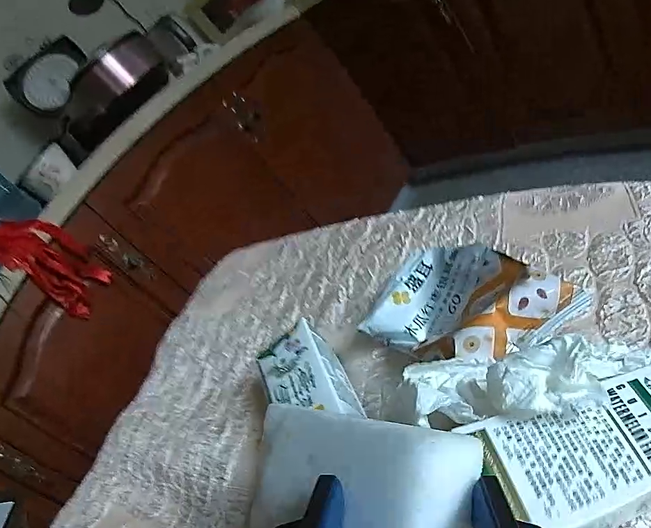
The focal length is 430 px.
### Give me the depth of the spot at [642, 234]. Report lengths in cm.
about 21 centimetres

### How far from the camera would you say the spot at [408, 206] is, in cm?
about 138 centimetres

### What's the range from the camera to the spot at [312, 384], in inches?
about 10 inches

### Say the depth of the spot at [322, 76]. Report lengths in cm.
about 119 centimetres

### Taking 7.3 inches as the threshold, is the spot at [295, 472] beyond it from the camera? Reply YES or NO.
NO

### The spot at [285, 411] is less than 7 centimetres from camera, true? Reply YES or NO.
NO

